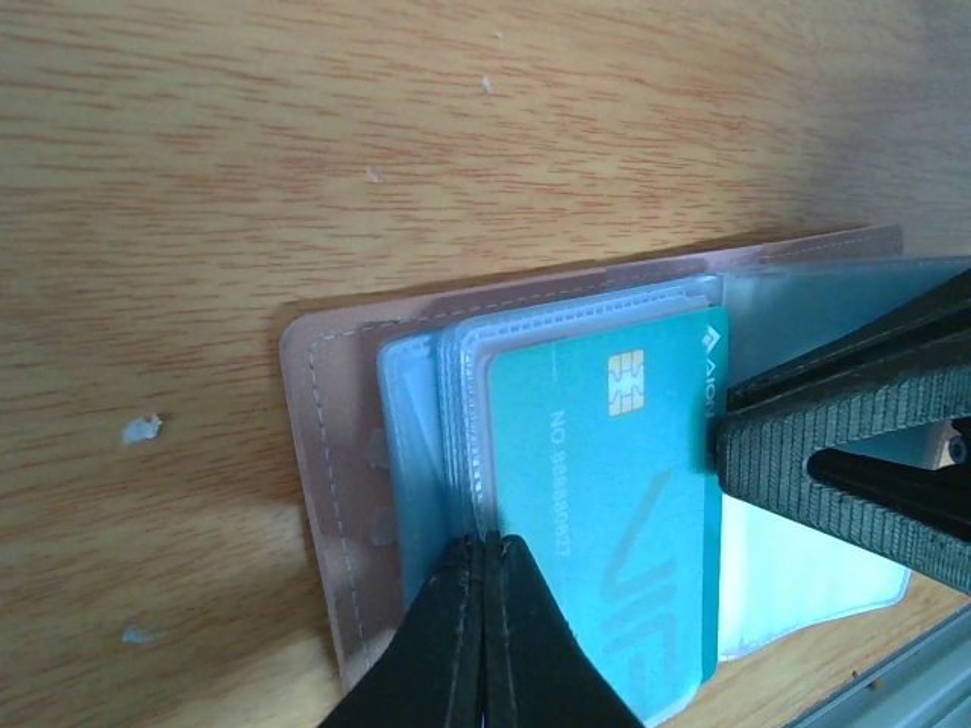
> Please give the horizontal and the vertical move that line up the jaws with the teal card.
0.8 inches right and 0.3 inches up should do it.
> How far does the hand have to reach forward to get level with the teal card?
Approximately 0.6 inches.
